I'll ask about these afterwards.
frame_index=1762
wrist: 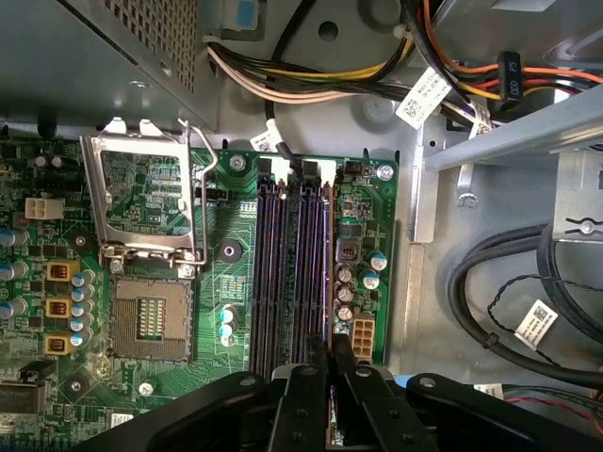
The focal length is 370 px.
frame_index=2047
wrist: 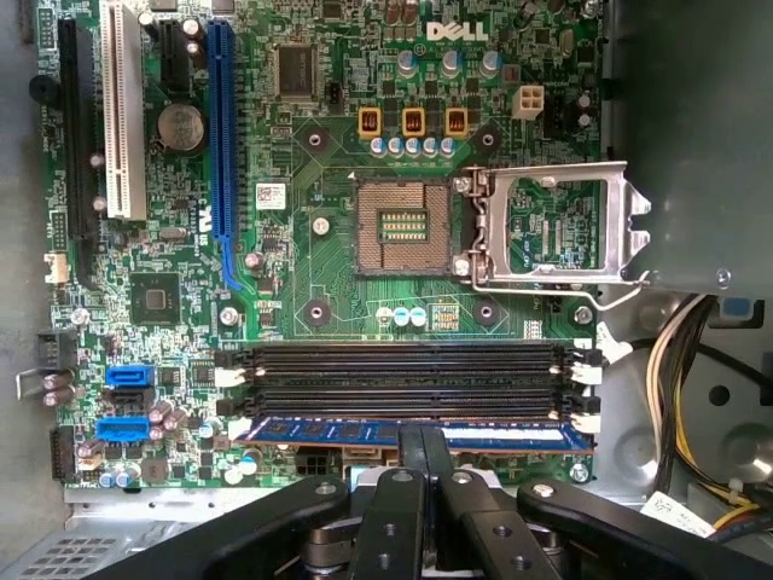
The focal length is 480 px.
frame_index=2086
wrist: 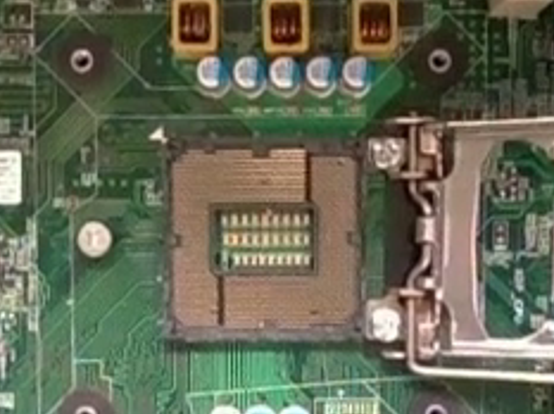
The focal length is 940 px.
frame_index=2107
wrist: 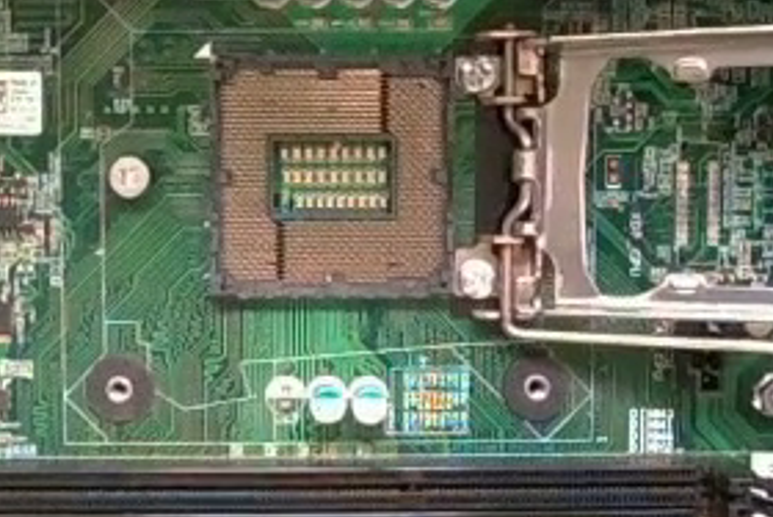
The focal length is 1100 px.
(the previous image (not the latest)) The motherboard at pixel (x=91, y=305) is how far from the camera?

Around 202 mm.

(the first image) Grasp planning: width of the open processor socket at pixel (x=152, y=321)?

Around 40 mm.

